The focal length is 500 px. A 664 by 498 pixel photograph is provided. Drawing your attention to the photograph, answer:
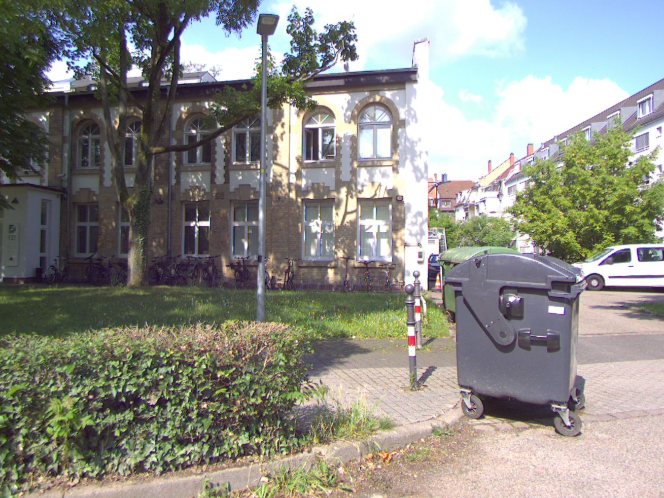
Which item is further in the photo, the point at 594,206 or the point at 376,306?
the point at 594,206

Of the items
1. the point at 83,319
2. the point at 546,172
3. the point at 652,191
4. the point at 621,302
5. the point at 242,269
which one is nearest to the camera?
the point at 83,319

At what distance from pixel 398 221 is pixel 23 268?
14803mm

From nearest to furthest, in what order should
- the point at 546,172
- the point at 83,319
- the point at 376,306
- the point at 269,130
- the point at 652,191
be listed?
the point at 83,319 → the point at 376,306 → the point at 269,130 → the point at 652,191 → the point at 546,172

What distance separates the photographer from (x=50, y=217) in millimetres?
19318

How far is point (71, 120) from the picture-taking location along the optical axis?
67.3ft

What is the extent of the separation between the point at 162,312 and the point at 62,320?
161 cm

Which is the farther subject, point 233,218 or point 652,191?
point 652,191

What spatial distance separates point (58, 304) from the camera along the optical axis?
917cm

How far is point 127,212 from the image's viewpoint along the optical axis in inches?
807

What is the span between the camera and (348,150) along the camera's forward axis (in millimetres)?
19187

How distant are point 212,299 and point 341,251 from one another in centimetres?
924

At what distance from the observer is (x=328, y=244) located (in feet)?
65.5

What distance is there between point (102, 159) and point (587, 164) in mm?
27334

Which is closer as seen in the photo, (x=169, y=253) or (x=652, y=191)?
(x=169, y=253)

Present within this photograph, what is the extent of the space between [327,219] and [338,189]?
119cm

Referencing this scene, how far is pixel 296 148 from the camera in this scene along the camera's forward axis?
763 inches

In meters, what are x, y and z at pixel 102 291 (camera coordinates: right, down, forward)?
(-5.53, 0.98, 11.55)

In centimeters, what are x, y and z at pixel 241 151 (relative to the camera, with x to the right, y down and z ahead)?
(-372, -384, 2010)

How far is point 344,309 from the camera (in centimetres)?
995

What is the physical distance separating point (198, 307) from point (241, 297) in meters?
1.14

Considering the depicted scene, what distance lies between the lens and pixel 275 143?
64.1 ft

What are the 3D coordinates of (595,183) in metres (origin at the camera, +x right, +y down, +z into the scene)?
(14.23, -3.45, 28.90)
